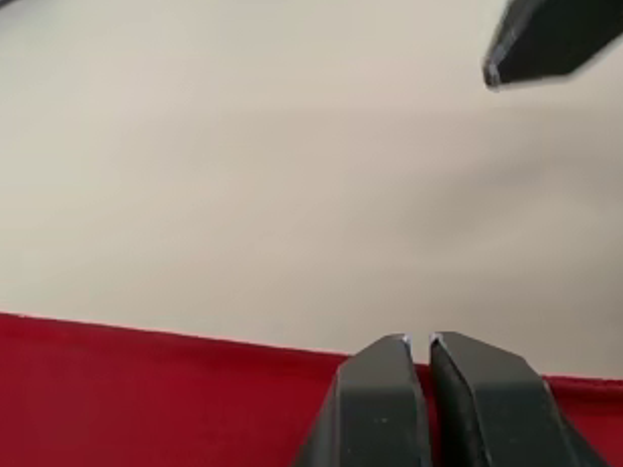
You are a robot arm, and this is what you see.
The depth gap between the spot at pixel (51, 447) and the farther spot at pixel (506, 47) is 2.5 inches.
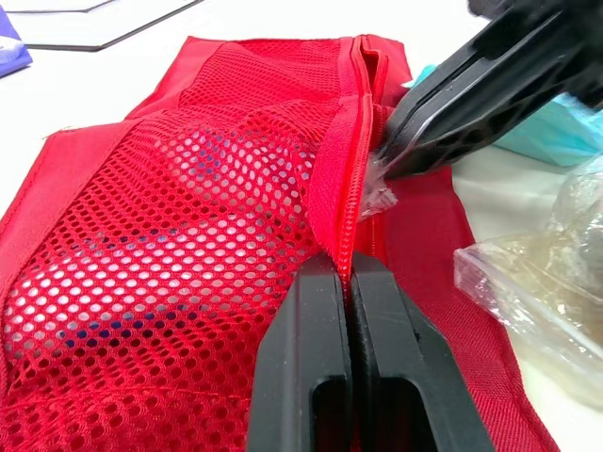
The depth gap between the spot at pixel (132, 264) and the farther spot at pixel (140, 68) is 7.5 inches.
